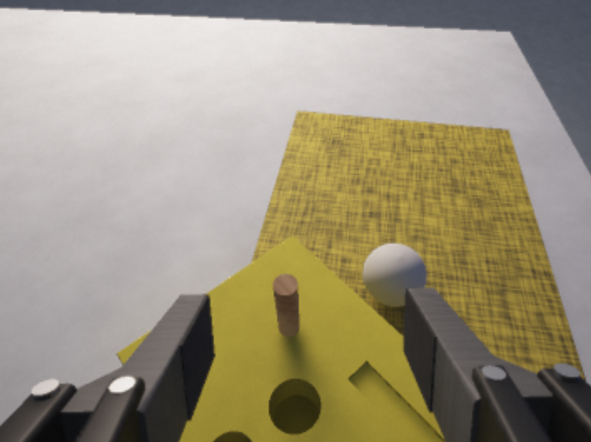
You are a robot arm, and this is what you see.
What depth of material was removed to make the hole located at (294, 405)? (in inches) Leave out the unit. 1.0
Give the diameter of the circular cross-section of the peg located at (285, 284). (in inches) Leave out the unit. 0.5
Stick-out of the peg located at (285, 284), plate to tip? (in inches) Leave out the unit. 1.7
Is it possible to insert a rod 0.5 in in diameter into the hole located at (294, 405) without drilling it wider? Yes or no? Yes
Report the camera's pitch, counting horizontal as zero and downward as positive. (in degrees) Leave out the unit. 49
